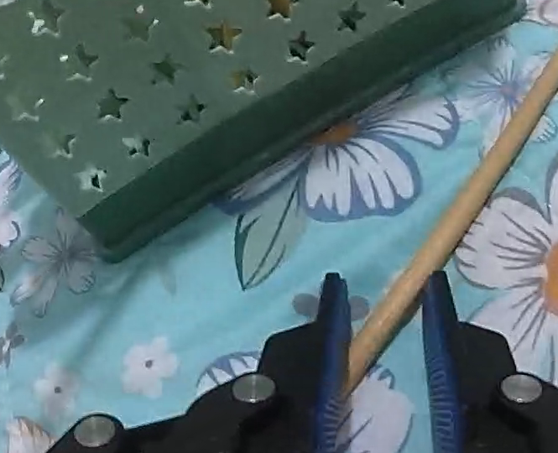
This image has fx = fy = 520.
The spot at column 502, row 127 lies at roughly 5.5in from the camera.
Of the spot at column 44, row 59 and the spot at column 88, row 127, the camera is closer to the spot at column 44, row 59.
Of the spot at column 61, row 218 and the spot at column 454, row 432, the one sitting further away is the spot at column 61, row 218.
The z-distance from the camera to the spot at column 180, row 320 is 5.7in.
